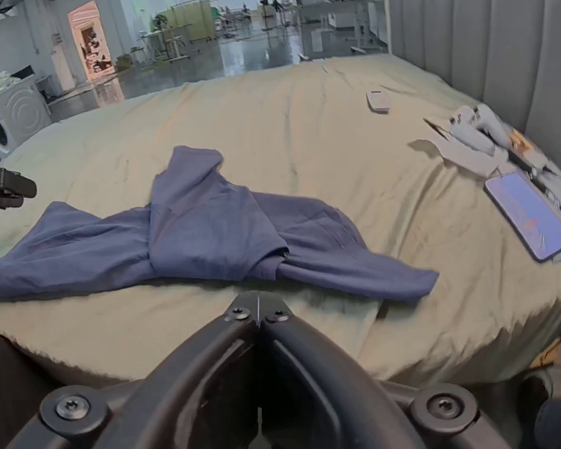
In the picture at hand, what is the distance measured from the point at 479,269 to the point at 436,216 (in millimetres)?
99

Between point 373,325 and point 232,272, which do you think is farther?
point 232,272

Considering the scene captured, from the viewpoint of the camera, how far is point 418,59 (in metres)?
0.766

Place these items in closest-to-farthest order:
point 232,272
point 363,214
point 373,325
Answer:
point 373,325 → point 232,272 → point 363,214

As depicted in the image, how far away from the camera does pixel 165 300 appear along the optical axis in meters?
0.299

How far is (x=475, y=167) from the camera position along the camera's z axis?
38.7 centimetres

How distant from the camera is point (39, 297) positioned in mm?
297

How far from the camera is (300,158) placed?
480 millimetres

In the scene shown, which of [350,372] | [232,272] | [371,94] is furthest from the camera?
[371,94]

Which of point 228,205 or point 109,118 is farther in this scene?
point 109,118

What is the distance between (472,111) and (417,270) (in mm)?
411

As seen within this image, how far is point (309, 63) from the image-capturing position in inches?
39.00

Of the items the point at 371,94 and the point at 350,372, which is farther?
the point at 371,94

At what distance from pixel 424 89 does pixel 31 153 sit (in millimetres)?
1496

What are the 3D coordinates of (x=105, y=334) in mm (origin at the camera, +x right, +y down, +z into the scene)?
(-202, 140, 264)

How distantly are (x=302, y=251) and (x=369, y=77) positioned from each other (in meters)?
0.723

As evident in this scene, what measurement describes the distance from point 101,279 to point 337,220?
0.316 metres

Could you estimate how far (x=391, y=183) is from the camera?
39.8 centimetres

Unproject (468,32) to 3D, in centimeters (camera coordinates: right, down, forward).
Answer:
(50.7, -46.3, 46.8)

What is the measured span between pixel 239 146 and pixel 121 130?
488 millimetres

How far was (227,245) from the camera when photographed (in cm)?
30.5

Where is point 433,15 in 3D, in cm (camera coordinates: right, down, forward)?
(49.4, -61.1, 57.3)

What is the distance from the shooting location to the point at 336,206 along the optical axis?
0.381 meters
